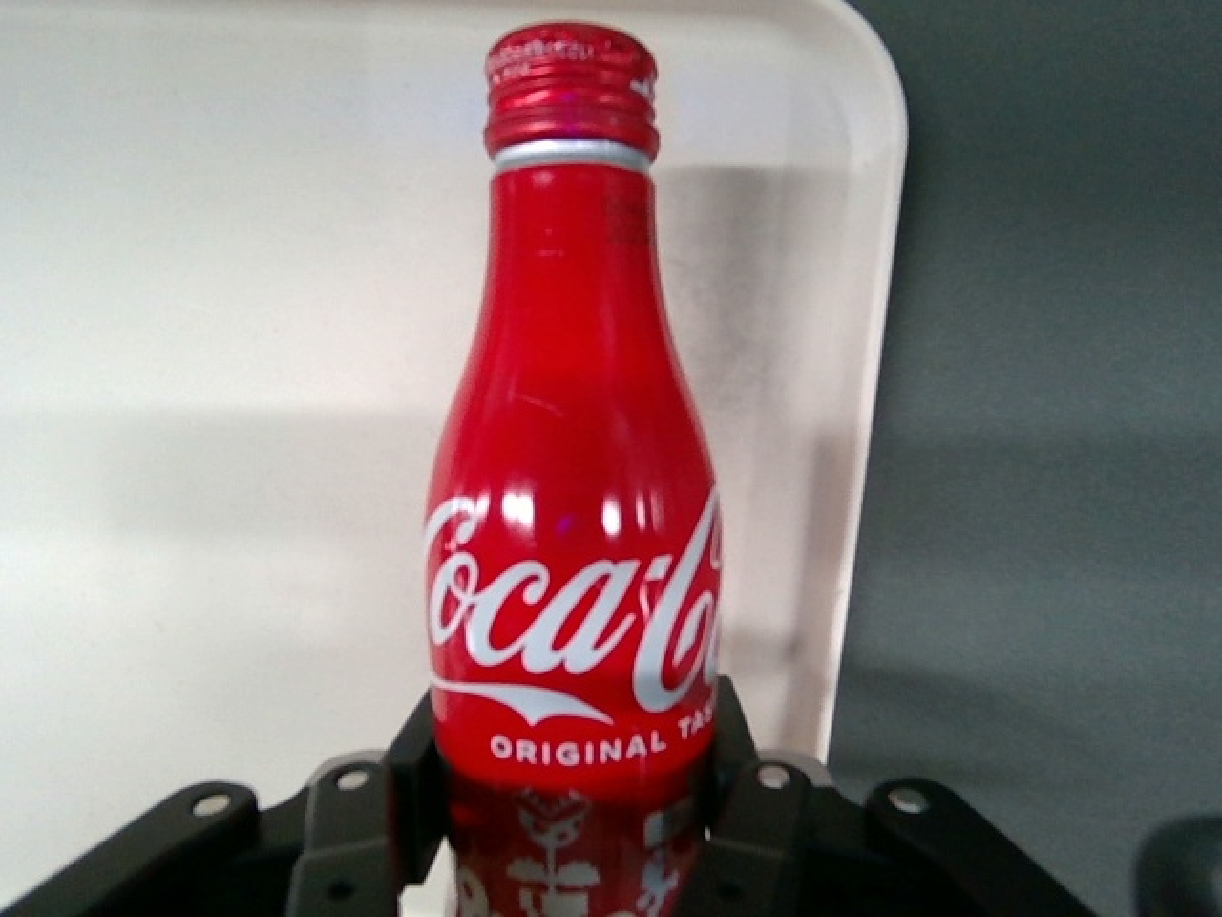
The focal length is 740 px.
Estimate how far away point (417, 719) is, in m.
0.129
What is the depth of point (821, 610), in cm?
18.1
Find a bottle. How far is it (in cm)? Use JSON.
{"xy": [575, 524], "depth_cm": 10.0}
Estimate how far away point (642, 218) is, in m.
0.109
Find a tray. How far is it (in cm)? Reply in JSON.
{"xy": [243, 190], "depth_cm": 18.7}
